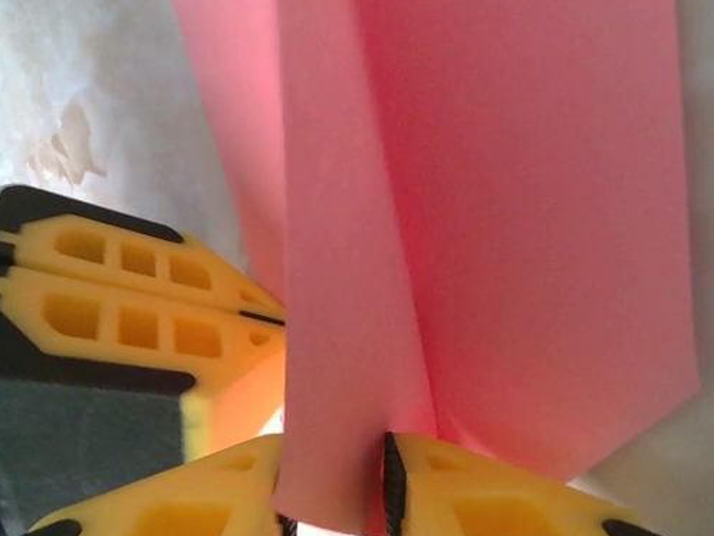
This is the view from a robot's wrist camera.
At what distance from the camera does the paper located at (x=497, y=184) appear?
The depth is 0.085 m.
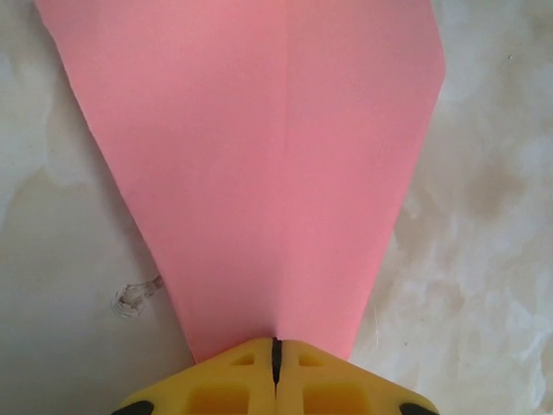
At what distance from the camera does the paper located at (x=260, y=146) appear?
The depth is 0.094 m.
